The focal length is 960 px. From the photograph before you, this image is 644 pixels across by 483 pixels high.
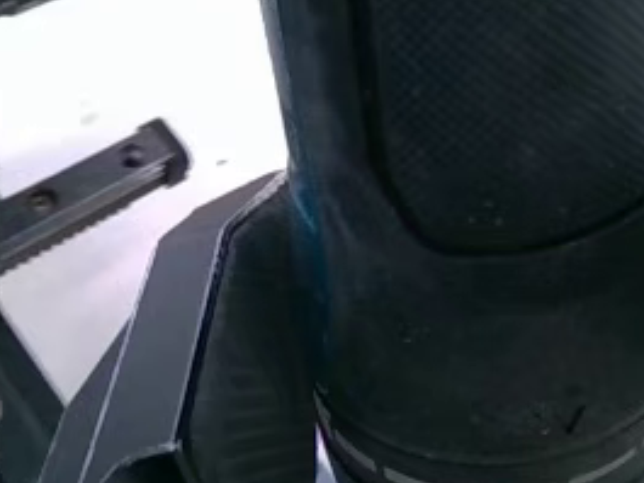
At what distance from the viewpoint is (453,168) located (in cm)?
6.8

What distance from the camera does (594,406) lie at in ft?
0.271

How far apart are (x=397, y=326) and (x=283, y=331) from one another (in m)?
0.011

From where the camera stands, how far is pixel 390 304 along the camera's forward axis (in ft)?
0.253

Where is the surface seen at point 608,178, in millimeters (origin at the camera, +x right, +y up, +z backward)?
(21, 5, -70)

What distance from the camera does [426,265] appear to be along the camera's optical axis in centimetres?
7.4

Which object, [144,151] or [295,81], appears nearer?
[295,81]

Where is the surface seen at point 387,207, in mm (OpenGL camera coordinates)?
(5, 3, -71)

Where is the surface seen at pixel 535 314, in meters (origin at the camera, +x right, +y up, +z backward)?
(0.017, -0.006, -0.076)

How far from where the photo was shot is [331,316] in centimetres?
8.2

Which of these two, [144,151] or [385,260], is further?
[144,151]

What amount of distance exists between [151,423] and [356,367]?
0.076ft

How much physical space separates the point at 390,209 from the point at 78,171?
0.141m

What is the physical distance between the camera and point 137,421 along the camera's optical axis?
6.6 cm

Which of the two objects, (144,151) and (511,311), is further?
(144,151)

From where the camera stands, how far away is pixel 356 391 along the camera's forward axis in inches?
3.35

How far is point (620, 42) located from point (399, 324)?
29 mm

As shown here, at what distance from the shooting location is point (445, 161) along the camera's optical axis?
68 mm

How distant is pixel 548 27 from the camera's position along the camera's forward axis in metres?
0.062

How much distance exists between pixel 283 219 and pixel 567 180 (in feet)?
0.089
